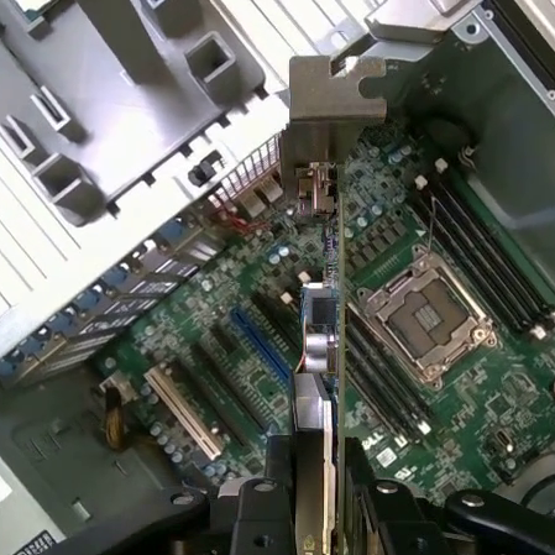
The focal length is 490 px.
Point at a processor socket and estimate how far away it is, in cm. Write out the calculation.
Pixel: (423, 314)
Opposite edges: (397, 277), (456, 360)
Size in pixels = sqrt((456 - 397)**2 + (360 - 277)**2) = 102 px
Real size ~ 8.1 cm
Depth = focal length * real size / size in pixels = 490 * 8.1 / 102 = 38.9 cm
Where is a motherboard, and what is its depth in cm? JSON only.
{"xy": [472, 370], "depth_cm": 38.7}
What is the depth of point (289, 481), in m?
0.13
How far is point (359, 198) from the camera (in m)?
0.39
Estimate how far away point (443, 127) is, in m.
0.36
